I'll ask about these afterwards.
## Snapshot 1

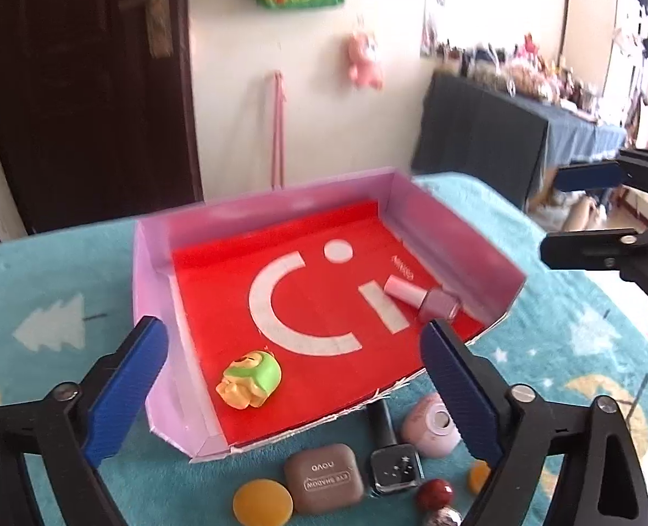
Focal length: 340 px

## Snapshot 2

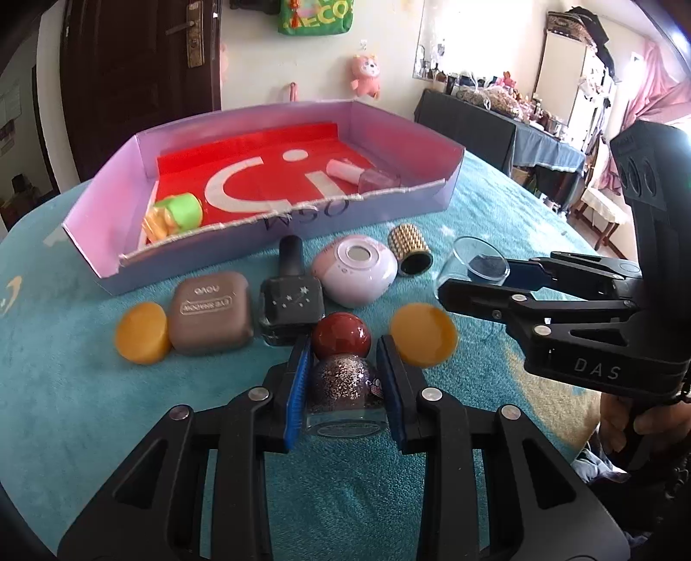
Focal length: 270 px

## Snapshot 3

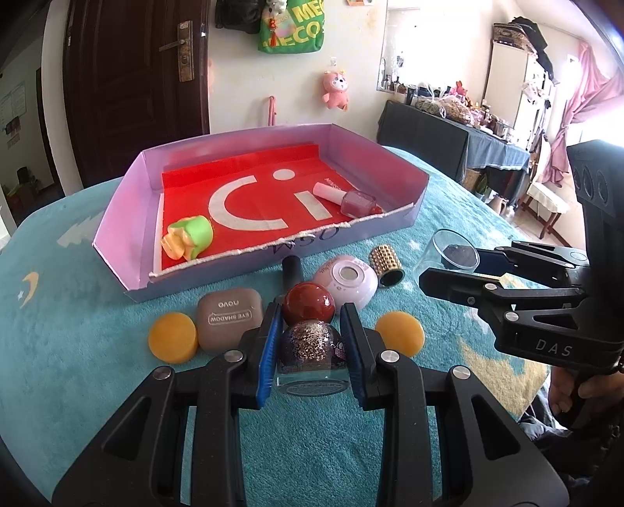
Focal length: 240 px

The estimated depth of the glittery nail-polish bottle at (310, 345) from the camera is 9 centimeters.
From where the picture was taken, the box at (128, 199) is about 20 centimeters away.
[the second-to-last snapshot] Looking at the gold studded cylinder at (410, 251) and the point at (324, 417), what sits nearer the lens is the point at (324, 417).
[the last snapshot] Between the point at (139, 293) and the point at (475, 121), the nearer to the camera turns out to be the point at (139, 293).
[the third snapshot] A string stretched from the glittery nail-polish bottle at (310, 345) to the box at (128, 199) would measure 24 centimeters.
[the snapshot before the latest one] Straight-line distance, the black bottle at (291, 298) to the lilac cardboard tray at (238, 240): 6 centimeters.
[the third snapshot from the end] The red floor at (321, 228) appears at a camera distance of 39 centimeters.
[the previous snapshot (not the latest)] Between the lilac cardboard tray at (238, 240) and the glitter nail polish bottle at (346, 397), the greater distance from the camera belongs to the lilac cardboard tray.
